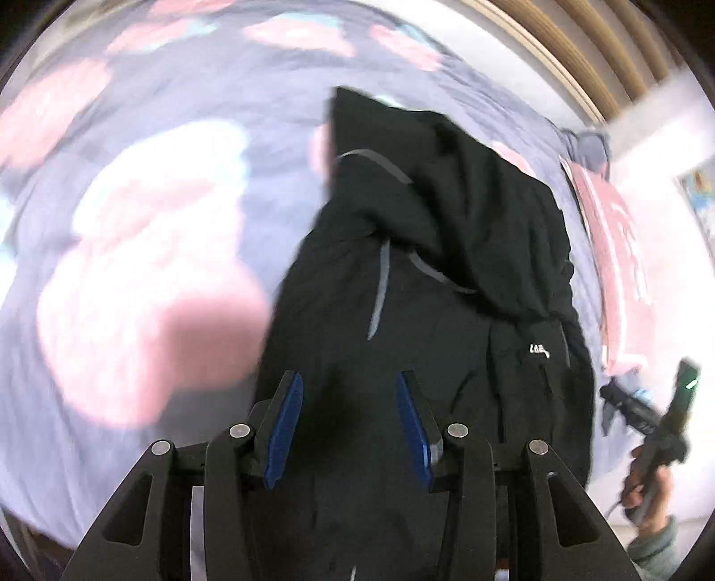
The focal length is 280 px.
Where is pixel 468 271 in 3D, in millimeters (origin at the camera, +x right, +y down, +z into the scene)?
(112, -33, 252)

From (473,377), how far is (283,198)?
24.3 cm

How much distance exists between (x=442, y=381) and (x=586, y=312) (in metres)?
0.498

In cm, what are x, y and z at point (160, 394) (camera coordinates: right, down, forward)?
(-12.6, 5.9, 14.2)

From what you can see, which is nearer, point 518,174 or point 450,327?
point 450,327

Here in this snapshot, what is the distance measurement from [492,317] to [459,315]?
55 millimetres

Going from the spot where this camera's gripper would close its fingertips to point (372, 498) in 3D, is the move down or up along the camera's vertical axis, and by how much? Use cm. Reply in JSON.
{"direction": "down", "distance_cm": 10.1}

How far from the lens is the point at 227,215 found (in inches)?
7.99

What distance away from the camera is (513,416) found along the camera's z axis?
245 mm

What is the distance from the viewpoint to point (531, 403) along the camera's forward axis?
0.257m

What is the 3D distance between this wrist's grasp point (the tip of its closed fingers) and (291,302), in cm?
8.6

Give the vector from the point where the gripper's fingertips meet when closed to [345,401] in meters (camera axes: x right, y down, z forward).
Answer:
(-0.005, 0.031, 0.051)

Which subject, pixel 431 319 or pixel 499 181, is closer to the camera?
pixel 431 319

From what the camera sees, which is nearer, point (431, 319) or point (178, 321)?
point (178, 321)

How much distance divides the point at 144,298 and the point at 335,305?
14.1 centimetres

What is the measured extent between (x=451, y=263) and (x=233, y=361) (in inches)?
8.48

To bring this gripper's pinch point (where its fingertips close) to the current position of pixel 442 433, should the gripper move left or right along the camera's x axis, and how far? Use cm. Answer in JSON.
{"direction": "right", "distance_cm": 2.6}

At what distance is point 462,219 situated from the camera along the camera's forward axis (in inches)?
9.80

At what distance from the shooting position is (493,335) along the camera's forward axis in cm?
26.7

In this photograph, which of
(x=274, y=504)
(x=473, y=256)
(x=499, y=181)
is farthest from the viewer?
(x=499, y=181)

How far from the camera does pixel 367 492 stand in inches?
6.32

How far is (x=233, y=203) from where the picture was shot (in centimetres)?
20.9

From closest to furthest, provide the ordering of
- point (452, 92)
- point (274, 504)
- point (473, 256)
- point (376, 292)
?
point (274, 504)
point (376, 292)
point (473, 256)
point (452, 92)

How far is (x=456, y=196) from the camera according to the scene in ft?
0.827

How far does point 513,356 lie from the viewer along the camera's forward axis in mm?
272

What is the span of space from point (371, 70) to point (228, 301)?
0.494m

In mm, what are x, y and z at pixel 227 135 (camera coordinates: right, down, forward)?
(-131, -176, 226)
